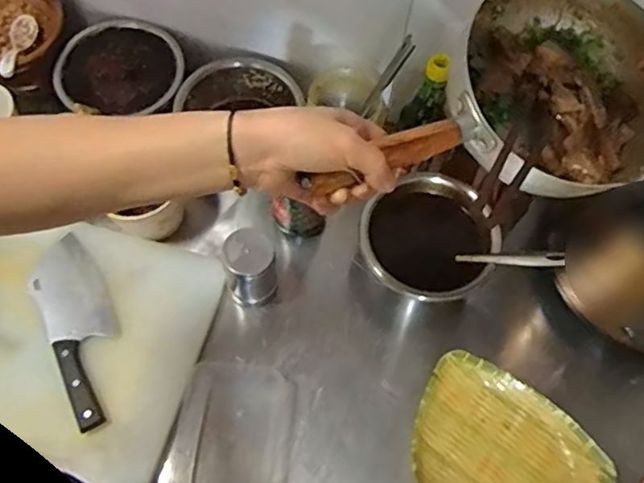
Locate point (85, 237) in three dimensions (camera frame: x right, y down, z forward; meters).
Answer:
(-0.297, -0.005, 0.756)

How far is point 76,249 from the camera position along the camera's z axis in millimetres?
747

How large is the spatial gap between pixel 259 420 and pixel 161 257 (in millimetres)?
240

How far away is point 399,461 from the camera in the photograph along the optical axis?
68.4 cm

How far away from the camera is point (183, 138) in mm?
376

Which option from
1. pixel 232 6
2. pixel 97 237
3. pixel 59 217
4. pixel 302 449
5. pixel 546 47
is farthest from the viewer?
pixel 232 6

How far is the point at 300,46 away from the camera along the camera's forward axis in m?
0.809

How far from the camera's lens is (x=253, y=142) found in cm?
37.8

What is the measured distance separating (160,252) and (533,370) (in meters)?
0.560

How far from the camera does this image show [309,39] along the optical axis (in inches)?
31.41

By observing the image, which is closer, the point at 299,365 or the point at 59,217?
the point at 59,217

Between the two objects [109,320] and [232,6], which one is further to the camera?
[232,6]

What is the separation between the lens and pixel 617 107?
1.860 feet

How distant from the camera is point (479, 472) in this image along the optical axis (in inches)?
27.09

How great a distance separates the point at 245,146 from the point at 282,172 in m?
0.030

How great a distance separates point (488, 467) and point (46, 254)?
22.99 inches

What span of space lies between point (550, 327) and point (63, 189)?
0.724 m

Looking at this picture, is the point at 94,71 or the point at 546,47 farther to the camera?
the point at 94,71

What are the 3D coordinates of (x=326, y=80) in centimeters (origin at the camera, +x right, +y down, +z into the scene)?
(0.6, -20.8, 77.9)

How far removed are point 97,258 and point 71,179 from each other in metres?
0.413

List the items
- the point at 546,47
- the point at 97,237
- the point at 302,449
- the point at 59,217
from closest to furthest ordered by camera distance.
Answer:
1. the point at 59,217
2. the point at 546,47
3. the point at 302,449
4. the point at 97,237

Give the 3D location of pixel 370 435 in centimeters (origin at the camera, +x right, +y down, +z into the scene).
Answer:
(5.6, 22.5, 69.8)

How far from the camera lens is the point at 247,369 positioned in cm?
71.7
